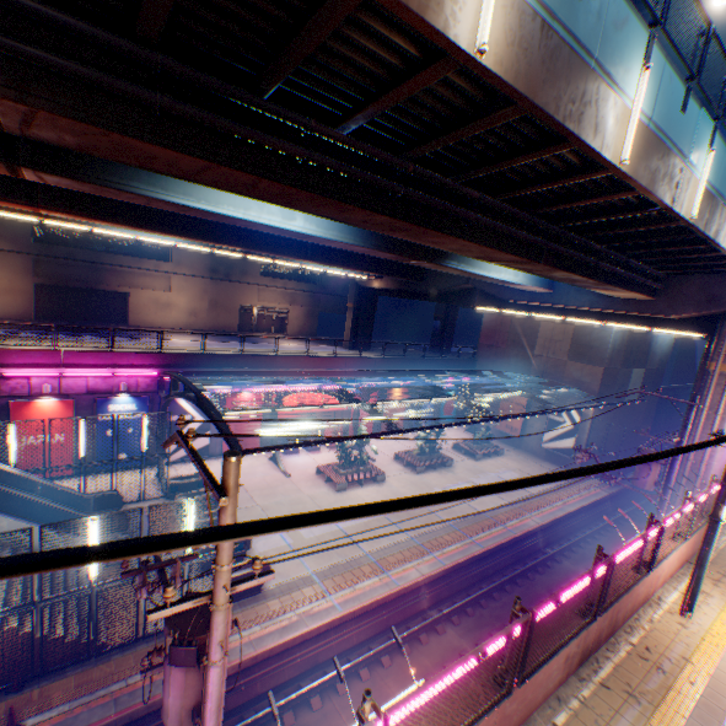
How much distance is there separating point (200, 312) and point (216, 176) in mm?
38931

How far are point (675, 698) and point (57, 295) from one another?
4780cm

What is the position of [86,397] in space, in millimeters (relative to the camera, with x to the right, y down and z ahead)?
(-15106, 1902, 21237)

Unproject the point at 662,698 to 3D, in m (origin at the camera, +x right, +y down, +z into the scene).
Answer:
(5.02, 5.63, 6.53)

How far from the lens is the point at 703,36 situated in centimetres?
957

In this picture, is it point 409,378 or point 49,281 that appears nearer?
point 409,378

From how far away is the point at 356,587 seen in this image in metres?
16.4

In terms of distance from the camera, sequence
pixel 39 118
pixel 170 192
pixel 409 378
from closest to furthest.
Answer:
1. pixel 39 118
2. pixel 170 192
3. pixel 409 378

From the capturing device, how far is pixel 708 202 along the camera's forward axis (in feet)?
40.6

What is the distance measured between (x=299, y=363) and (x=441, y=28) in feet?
80.9

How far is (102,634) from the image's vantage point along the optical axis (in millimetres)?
12355

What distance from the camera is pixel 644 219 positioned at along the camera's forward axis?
505 inches

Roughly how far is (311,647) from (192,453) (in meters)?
12.9

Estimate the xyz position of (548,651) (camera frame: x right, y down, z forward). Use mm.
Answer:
(2697, 4212, 5670)

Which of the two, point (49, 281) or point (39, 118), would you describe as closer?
point (39, 118)

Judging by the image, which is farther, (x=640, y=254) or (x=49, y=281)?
(x=49, y=281)

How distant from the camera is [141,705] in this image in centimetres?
1073

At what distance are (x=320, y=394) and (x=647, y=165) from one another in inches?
946

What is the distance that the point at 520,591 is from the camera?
19401 millimetres

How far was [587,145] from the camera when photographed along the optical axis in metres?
7.74

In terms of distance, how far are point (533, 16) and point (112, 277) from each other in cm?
4220

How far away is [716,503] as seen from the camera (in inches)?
322

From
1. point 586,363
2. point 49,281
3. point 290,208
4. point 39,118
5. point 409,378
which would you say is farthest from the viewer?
point 49,281
